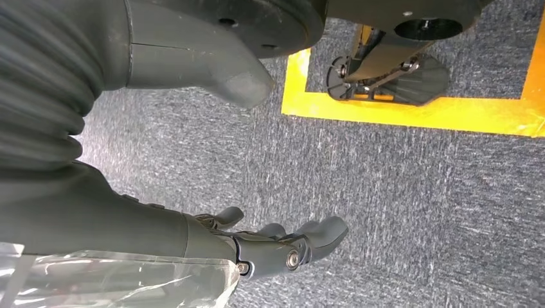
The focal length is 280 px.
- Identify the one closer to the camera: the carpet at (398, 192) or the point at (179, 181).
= carpet at (398, 192)
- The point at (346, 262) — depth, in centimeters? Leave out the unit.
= 75.6
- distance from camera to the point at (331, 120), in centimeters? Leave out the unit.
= 78.0
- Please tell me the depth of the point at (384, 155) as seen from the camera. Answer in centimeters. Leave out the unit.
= 70.5
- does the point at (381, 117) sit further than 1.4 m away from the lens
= No.
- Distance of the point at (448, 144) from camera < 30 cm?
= No.
